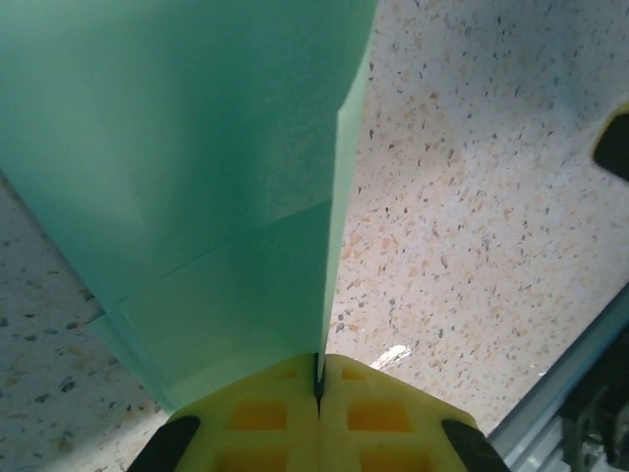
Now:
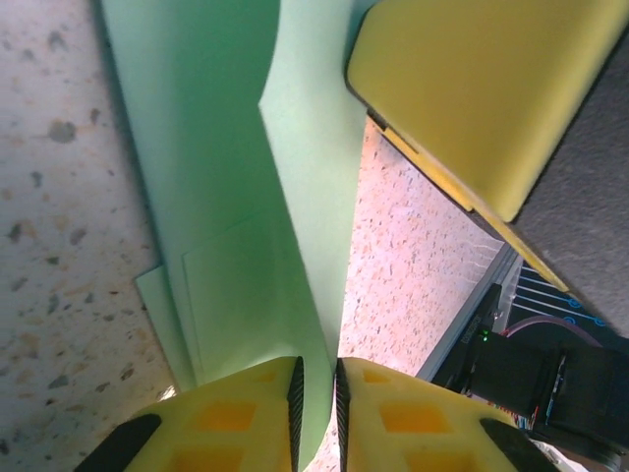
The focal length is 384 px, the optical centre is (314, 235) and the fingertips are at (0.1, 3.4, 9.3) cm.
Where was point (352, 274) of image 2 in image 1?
[371, 274]
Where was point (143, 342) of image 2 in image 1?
[79, 358]
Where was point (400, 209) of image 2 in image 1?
[440, 190]
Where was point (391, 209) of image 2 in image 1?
[422, 192]
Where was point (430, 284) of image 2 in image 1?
[532, 273]
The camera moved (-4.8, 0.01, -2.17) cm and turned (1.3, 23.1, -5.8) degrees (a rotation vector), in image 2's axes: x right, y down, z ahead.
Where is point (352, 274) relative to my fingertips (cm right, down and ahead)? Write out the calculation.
In image 1: (371, 274)
Lens distortion: small
Corrected for the turn = (371, 274) rotated by (-1.3, -23.1, 5.8) degrees = (209, 282)
Disparity in x = 209 - 352 = -143 px
Pixels from centre = 209 - 314 = -105 px
Depth = (focal length * move right - pixels from centre * move ahead) / disparity = (384 * (-4.8) - (-105) * (-2.17)) / (-143) = (-1843.2 - 227.85) / (-143) = -2071.05 / (-143) = 14.5 cm
Right of the camera = (x - centre x) * depth / focal length = (352 - 314) * 14.5 / 384 = 1.4 cm
Down from the camera = (y - centre y) * depth / focal length = (274 - 235) * 14.5 / 384 = 1.5 cm
From the fingertips = (right, down, depth) - fingertips = (1.4, 1.5, 14.5) - (0.1, 3.4, 9.3) = (1.3, -1.9, 5.2) cm
If I closed now, would that point be between the fingertips? no
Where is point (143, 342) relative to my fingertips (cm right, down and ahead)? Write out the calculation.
In image 1: (79, 358)
Lens distortion: small
Corrected for the turn = (79, 358) rotated by (-1.3, -23.1, 5.8) degrees = (-252, 383)
Disparity in x = -252 - 143 = -395 px
Pixels from centre = -252 - 314 = -566 px
Depth = (focal length * move right - pixels from centre * move ahead) / disparity = (384 * (-4.8) - (-566) * (-2.17)) / (-395) = (-1843.2 - 1228.22) / (-395) = -3071.42 / (-395) = 7.8 cm
Right of the camera = (x - centre x) * depth / focal length = (143 - 314) * 7.8 / 384 = -3.5 cm
Down from the camera = (y - centre y) * depth / focal length = (342 - 235) * 7.8 / 384 = 2.2 cm
From the fingertips = (right, down, depth) - fingertips = (-3.5, 2.2, 7.8) - (0.1, 3.4, 9.3) = (-3.6, -1.2, -1.5) cm
If I closed now, would that point be between the fingertips? no
